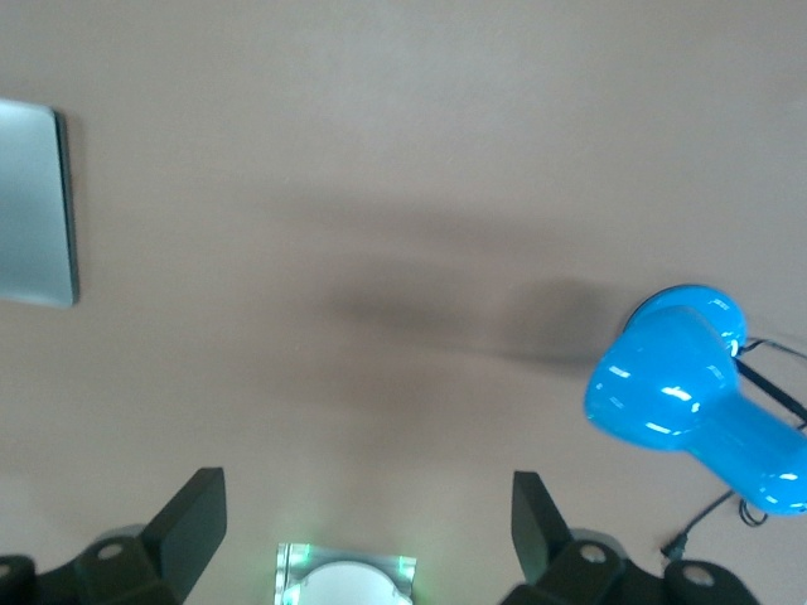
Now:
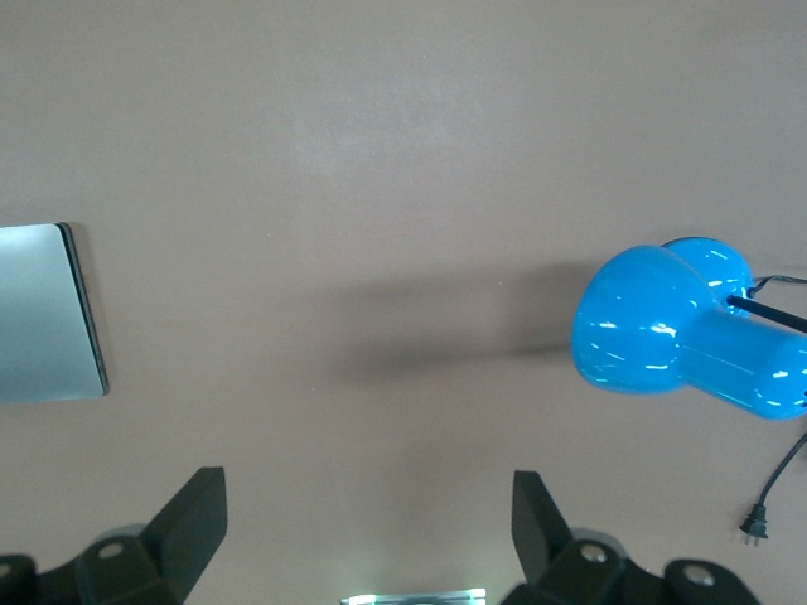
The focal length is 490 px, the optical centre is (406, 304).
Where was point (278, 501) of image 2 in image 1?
[236, 444]
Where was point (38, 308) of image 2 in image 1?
[13, 197]
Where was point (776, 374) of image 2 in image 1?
[784, 475]
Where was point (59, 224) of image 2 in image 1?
[54, 113]
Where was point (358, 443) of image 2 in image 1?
[330, 407]
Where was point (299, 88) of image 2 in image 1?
[356, 30]
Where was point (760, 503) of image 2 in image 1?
[684, 534]
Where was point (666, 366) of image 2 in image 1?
[675, 432]
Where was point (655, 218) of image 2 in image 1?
[675, 259]
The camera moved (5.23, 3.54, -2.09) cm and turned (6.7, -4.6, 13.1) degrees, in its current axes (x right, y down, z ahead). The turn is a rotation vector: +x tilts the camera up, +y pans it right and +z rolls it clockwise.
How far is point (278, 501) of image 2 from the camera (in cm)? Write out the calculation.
Match in image 1: (236, 444)
Lens distortion: small
Corrected for the turn = (236, 444) rotated by (-6.7, 4.6, -13.1) degrees = (315, 536)
Parallax in x = 315 − 278 = 37 px
Pixels from centre = 315 − 406 = -91 px
Depth = (focal length × move right − pixels from centre × move ahead) / parallax = (490 × 5.23 − (-91) × (-2.09)) / 37 = (2562.7 − 190.19) / 37 = 2372.51 / 37 = 64.1 cm
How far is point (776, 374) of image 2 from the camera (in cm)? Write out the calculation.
Match in image 1: (784, 475)
Lens distortion: small
Corrected for the turn = (784, 475) rotated by (-6.7, 4.6, -13.1) degrees = (909, 450)
Parallax in x = 909 − 776 = 133 px
Pixels from centre = 909 − 406 = 503 px
Depth = (focal length × move right − pixels from centre × move ahead) / parallax = (490 × 5.23 − 503 × (-2.09)) / 133 = (2562.7 − (-1051.27)) / 133 = 3613.97 / 133 = 27.2 cm
